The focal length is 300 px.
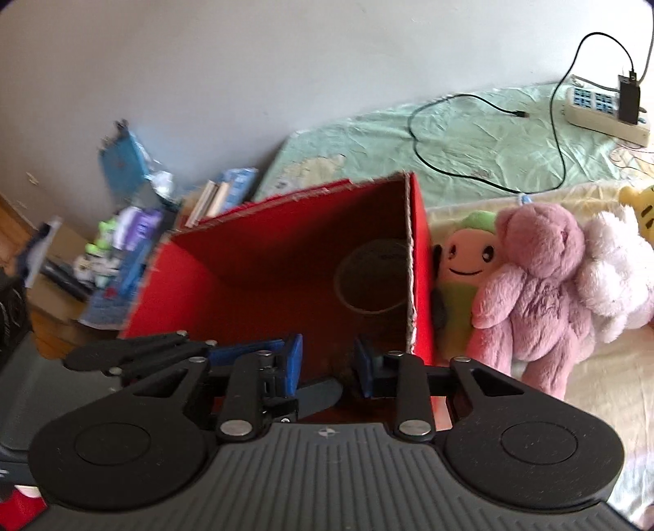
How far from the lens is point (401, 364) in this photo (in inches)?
3.52

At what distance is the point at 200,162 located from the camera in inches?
30.83

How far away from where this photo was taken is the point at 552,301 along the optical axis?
154mm

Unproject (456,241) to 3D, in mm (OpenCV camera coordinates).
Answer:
(106, -18, 236)

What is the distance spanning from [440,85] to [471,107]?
0.09m

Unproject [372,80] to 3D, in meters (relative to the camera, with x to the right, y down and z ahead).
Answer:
(0.088, -0.361, 0.521)

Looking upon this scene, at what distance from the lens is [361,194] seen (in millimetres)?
244

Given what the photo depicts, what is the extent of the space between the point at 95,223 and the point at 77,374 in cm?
147.2

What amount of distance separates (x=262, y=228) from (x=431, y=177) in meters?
0.24

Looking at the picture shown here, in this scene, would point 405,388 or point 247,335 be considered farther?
point 247,335

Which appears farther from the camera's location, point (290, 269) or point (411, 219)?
point (290, 269)

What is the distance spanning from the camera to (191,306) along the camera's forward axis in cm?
35.9

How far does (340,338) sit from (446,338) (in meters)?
0.12

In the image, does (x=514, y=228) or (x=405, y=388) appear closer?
(x=405, y=388)

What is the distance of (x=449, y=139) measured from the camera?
1.398 ft

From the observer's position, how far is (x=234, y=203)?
2.066 ft

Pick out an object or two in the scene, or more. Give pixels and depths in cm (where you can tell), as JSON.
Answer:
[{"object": "dark round tub", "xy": [372, 282], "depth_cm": 31.9}, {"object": "black cable", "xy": [414, 141]}, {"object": "power strip", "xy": [605, 110]}, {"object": "red cardboard box", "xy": [254, 262], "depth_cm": 35.6}]

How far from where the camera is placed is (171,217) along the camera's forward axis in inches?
25.04
